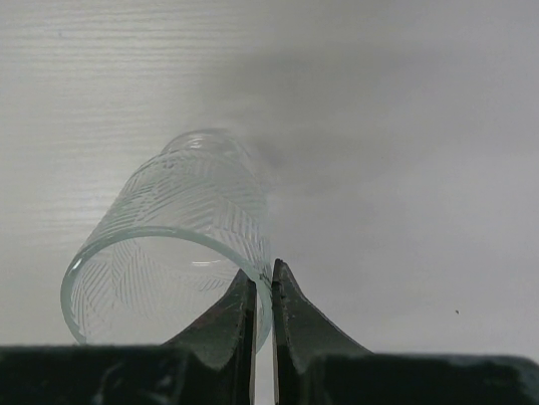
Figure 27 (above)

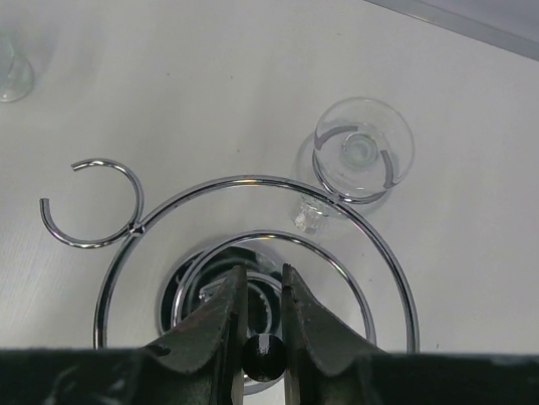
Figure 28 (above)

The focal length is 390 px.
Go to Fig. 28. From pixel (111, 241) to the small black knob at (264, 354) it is 350 mm.
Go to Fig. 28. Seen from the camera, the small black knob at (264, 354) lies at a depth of 109 mm.
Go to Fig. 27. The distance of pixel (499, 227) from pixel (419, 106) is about 108 mm.
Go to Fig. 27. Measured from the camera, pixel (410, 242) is 266 mm away.
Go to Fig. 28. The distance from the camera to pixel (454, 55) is 465 mm.
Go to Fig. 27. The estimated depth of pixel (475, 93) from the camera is 238 mm.
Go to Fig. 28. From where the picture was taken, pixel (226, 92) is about 446 mm away.
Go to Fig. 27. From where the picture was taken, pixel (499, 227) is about 270 mm away.
